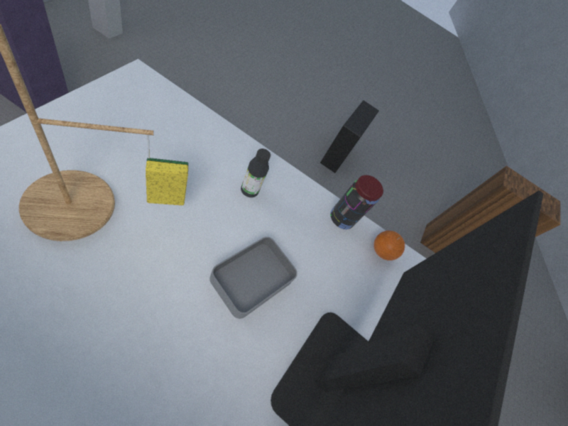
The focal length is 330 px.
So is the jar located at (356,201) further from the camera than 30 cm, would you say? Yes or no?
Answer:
Yes.
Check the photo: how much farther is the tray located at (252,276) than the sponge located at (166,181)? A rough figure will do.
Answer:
11 cm.
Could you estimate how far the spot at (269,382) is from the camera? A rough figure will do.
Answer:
59 cm.
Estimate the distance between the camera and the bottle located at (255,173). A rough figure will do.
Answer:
71 cm.
